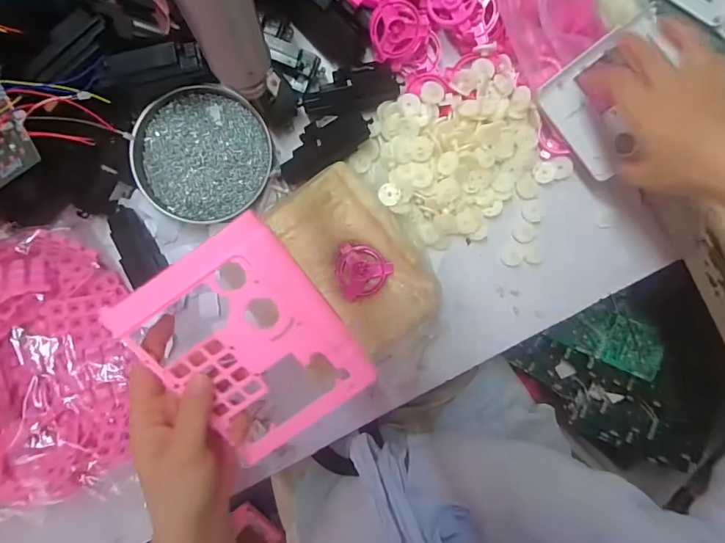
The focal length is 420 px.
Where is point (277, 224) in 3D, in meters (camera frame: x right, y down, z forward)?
(-0.084, -0.046, 0.418)

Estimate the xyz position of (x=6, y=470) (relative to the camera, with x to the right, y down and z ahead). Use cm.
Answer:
(-32.0, 17.9, 38.1)

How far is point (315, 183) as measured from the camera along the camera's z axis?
421 millimetres

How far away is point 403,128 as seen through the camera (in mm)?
420

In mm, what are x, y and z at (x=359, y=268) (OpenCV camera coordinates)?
(-3, -3, 425)

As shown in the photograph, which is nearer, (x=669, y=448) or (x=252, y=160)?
(x=252, y=160)

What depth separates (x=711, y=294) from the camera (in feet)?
1.527

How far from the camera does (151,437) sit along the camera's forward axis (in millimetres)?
292

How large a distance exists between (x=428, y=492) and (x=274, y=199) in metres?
0.310

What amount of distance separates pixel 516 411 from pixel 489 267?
0.179m

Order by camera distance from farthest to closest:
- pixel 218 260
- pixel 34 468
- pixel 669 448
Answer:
1. pixel 669 448
2. pixel 34 468
3. pixel 218 260

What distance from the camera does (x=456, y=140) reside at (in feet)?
1.381

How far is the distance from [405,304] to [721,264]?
13.08 inches

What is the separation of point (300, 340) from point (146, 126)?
0.284m

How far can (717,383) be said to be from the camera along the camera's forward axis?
59.7 cm

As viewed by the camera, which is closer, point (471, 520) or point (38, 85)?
point (471, 520)

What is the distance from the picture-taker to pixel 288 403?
0.441 m

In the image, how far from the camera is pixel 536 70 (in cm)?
41.2

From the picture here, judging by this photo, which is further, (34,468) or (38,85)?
(34,468)

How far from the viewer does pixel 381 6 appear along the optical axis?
38.3 centimetres

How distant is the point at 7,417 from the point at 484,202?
1.583 feet

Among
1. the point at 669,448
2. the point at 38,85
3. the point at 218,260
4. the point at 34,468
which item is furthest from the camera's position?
the point at 669,448

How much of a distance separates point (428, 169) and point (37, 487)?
47.0 cm
